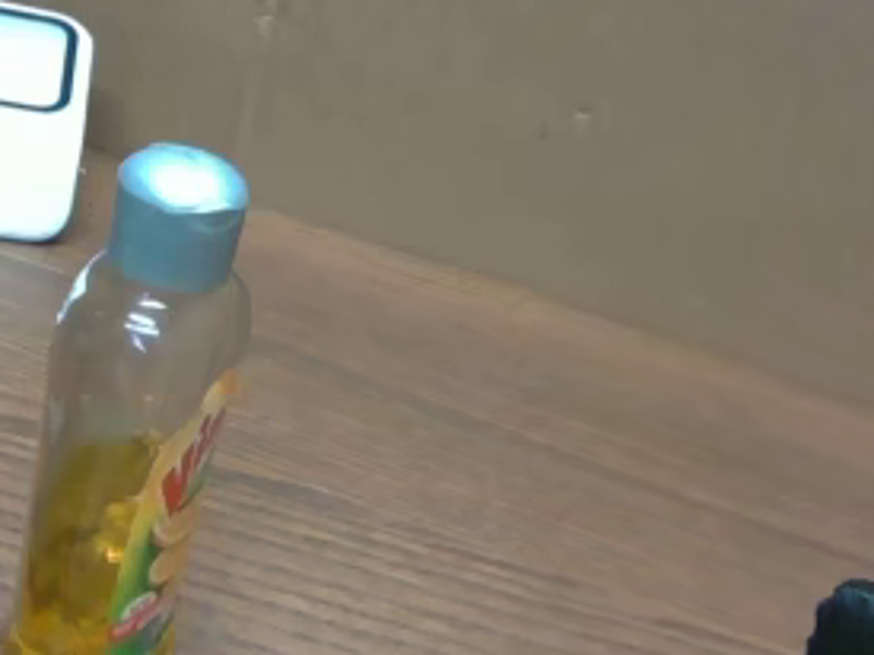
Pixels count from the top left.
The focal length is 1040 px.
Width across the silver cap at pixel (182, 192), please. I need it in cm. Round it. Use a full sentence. The span of the silver cap at pixel (182, 192) from edge to edge is 3 cm.
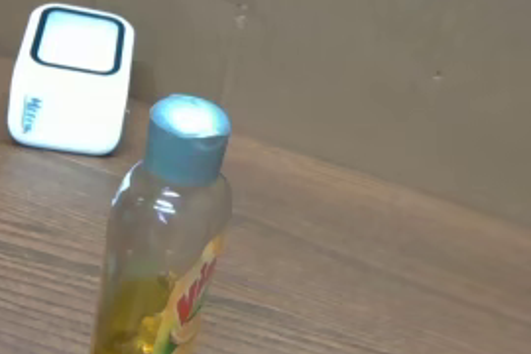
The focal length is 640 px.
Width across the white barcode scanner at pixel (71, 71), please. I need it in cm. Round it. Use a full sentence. The span of the white barcode scanner at pixel (71, 71) from edge to edge is 9 cm.
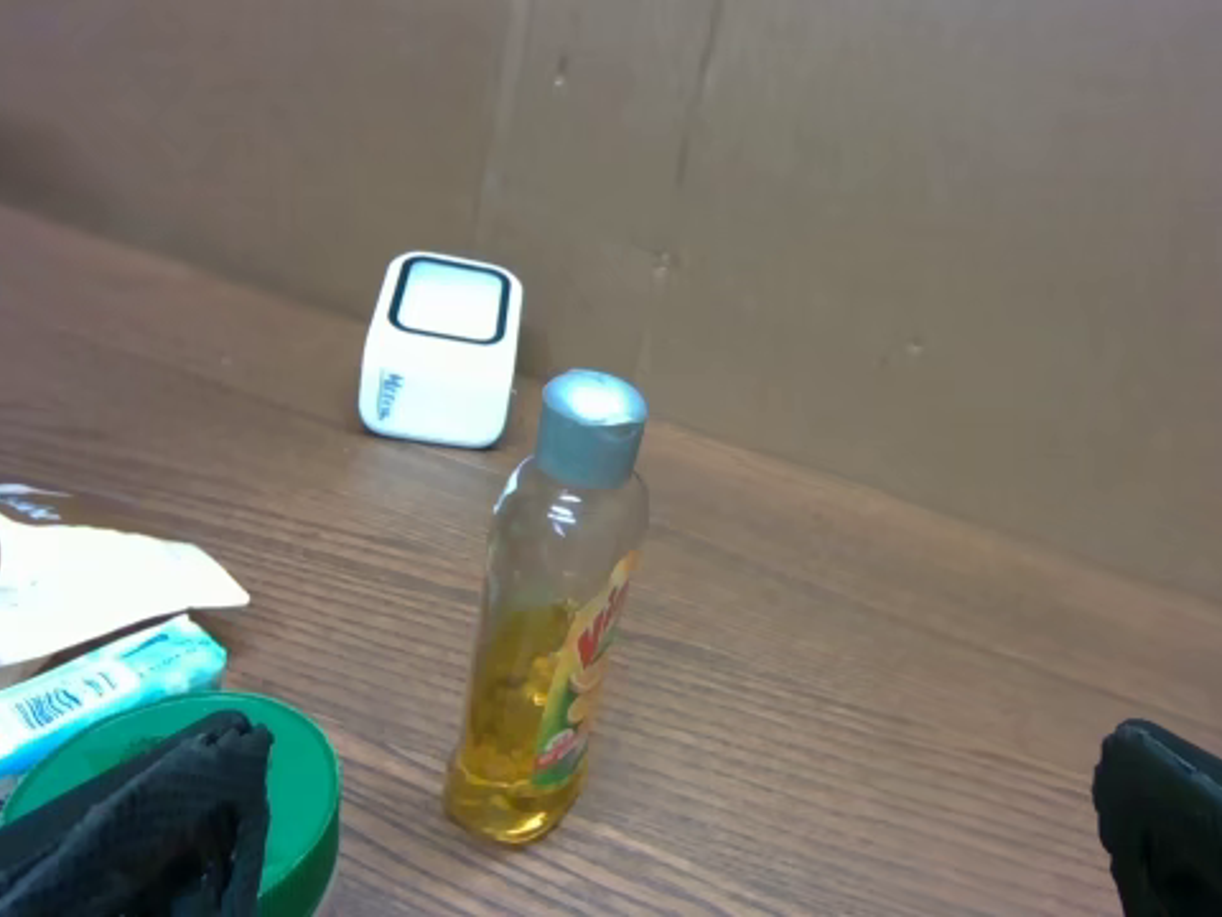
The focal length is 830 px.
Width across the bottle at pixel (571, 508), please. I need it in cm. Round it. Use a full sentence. The span of the bottle at pixel (571, 508) from edge to edge is 4 cm.
